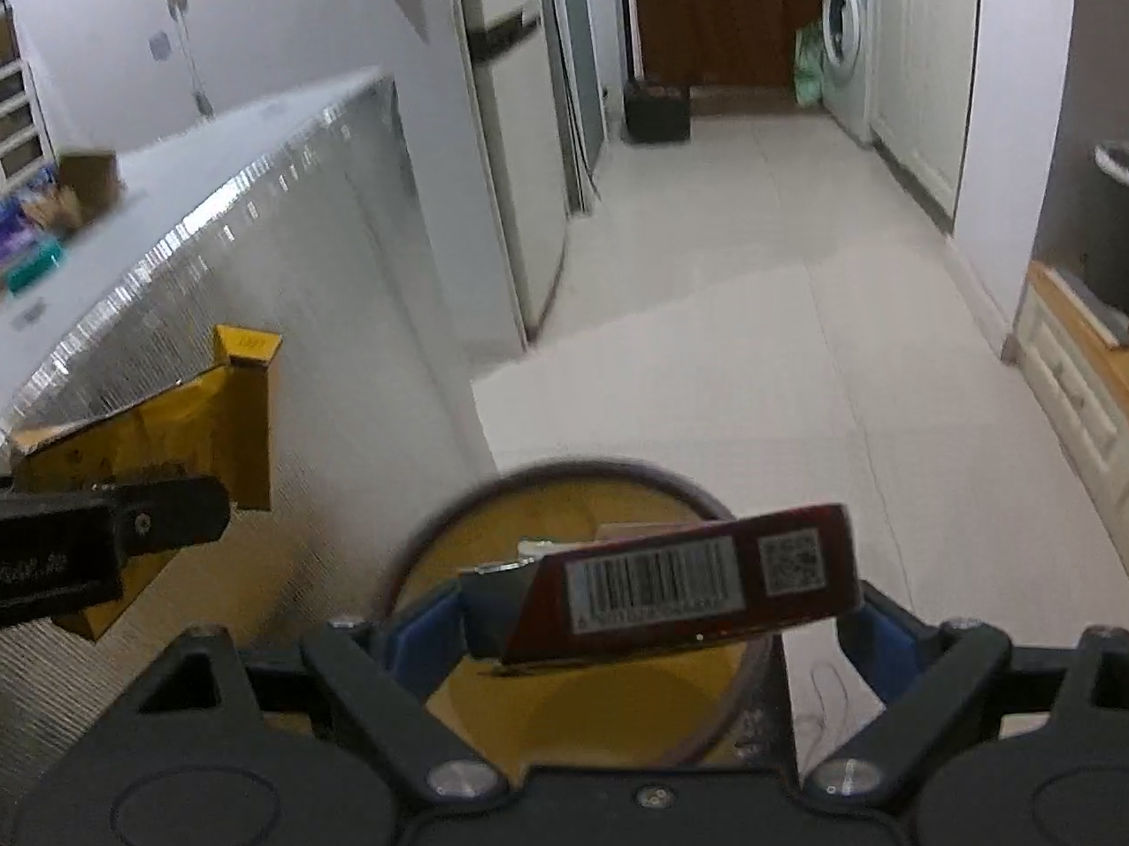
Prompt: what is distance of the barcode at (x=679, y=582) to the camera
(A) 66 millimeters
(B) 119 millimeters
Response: (B) 119 millimeters

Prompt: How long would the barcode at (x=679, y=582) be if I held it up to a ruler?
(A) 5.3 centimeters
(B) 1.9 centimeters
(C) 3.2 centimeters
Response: (C) 3.2 centimeters

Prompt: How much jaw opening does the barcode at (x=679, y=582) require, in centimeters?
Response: 1.4 centimeters

